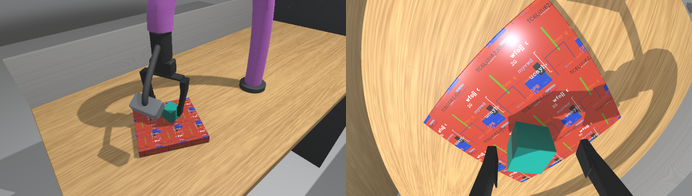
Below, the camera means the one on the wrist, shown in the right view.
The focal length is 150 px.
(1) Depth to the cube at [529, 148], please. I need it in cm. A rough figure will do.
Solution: about 12 centimetres
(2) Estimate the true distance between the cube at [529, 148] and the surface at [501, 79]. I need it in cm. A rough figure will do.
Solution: about 7 centimetres
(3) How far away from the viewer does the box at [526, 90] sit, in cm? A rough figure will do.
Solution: about 14 centimetres
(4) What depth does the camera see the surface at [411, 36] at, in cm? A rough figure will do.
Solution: about 12 centimetres
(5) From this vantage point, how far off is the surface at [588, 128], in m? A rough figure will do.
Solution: about 0.17 metres
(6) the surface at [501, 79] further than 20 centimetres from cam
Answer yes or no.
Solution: no
